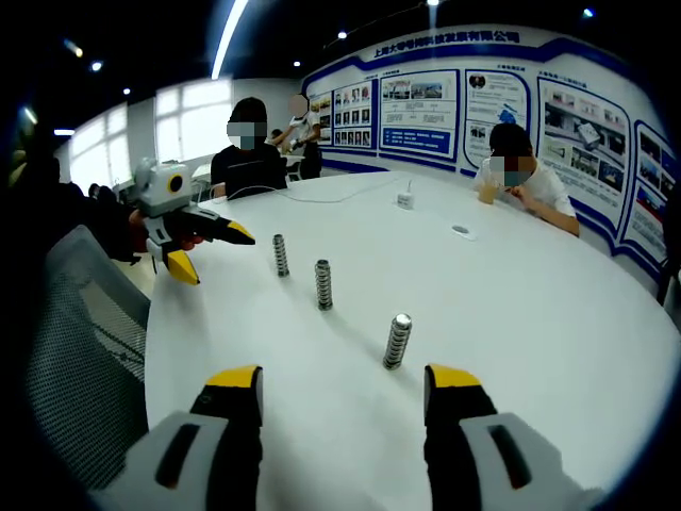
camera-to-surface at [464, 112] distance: 160.8 cm
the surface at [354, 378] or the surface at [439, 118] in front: the surface at [354, 378]
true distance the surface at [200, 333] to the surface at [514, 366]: 33.5 cm
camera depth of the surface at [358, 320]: 23.1 cm
